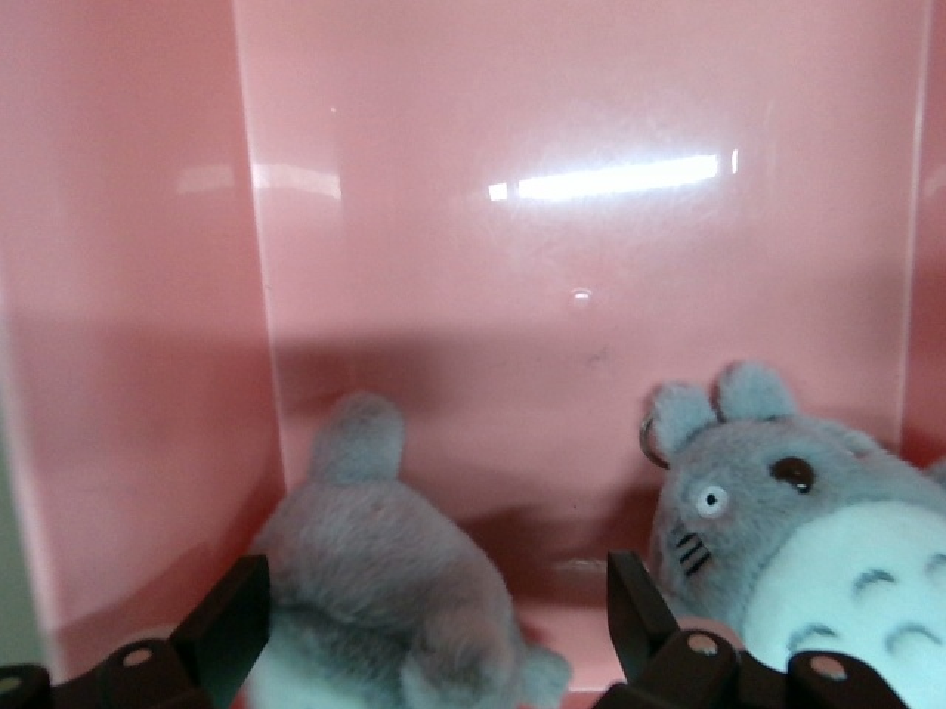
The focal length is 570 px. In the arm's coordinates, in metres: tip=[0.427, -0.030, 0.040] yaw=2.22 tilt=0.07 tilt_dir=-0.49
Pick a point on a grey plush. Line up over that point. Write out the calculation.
Grey plush: pixel (386, 591)
Going straight down, the gripper lands at: (438, 565)
Error right in the image ≈ -0.010 m
Error up in the image ≈ 0.004 m
Image right, in the arm's axes = (cos(yaw), sin(yaw)) = (cos(2.22), sin(2.22)) = (-0.605, 0.797)
Image up, in the arm's axes = (-sin(yaw), cos(yaw)) = (-0.797, -0.605)
Move = error right · image right + error up · image up = -0.010 · (-0.605, 0.797) + 0.004 · (-0.797, -0.605) = (0.003, -0.010) m
New position = tip + move = (0.427, -0.030) + (0.003, -0.010) = (0.430, -0.040) m
Distance to move = √(0.003² + (-0.010)²) = 0.010 m
Lined up already (within 0.02 m)? 0.010 < 0.02, so yes
